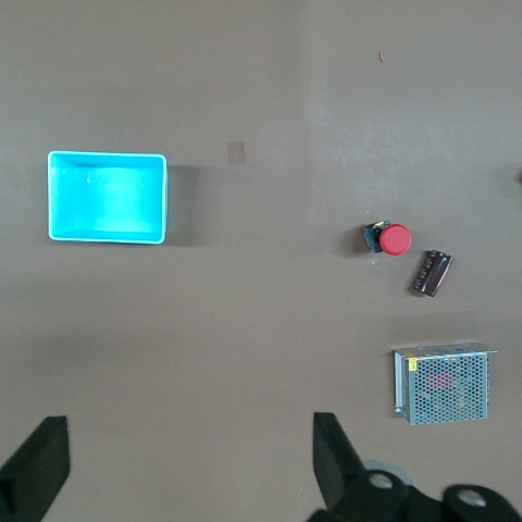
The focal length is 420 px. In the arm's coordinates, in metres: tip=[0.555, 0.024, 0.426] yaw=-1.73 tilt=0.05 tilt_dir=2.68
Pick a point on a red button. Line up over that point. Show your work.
Red button: pixel (396, 238)
Spot straight below the gripper: (217, 268)
Gap right in the image ~ 0.221 m
Gap up in the image ~ 0.044 m
Image right, in the arm's axes = (cos(yaw), sin(yaw)) = (cos(-1.73), sin(-1.73)) = (-0.159, -0.987)
Image up, in the arm's axes = (-sin(yaw), cos(yaw)) = (0.987, -0.159)
Move = gap right * image right + gap up * image up = 0.221 * (-0.159, -0.987) + 0.044 * (0.987, -0.159) = (0.008, -0.225) m
Target = tip + move = (0.555, 0.024) + (0.008, -0.225) = (0.563, -0.201) m
Length of the move = sqrt(0.008**2 + (-0.225)**2) = 0.225 m
Lined up to begin with (within 0.02 m)? 0.225 >= 0.02, so no
